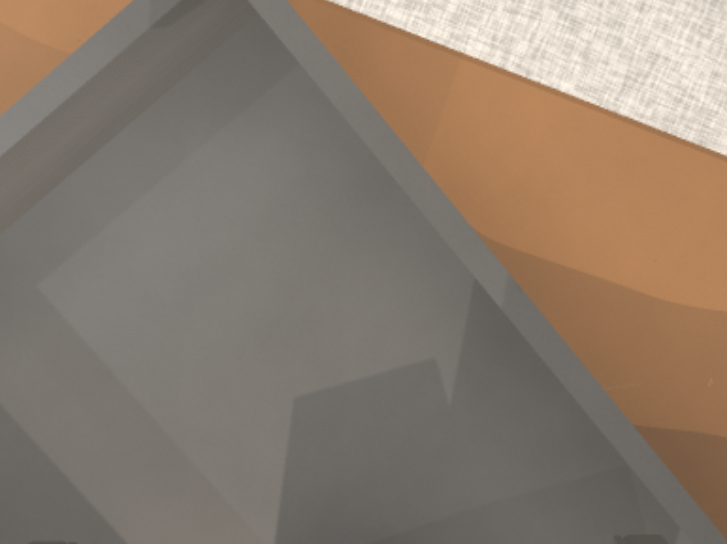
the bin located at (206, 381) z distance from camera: 252 mm
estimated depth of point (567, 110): 237 mm
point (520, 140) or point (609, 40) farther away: point (609, 40)
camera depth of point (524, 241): 245 mm
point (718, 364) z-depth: 250 mm
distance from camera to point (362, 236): 243 mm
